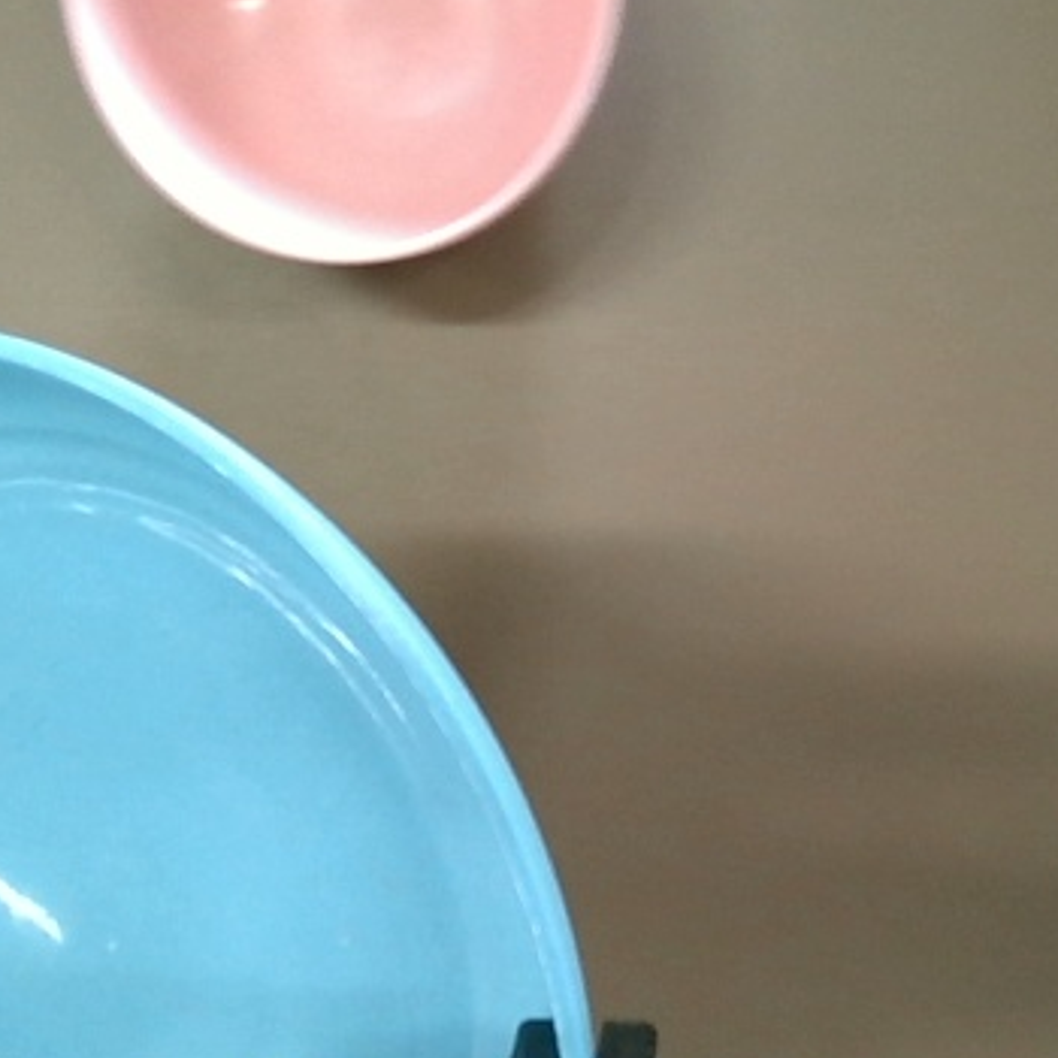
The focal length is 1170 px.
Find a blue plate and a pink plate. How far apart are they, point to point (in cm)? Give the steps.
Blue plate: at (128, 878), depth ≈ 18.8 cm
Pink plate: at (337, 98), depth ≈ 32.5 cm
Offset across the image ≈ 19.4 cm
Depth offset = 32.5 - 18.8 = 13.7 cm
Straight-line distance = sqrt(offset across the image^2 + depth offset^2) = sqrt(19.4^2 + 13.7^2) = 23.7 cm
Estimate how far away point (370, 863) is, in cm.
17.9
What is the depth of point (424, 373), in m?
0.350
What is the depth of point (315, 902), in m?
0.183
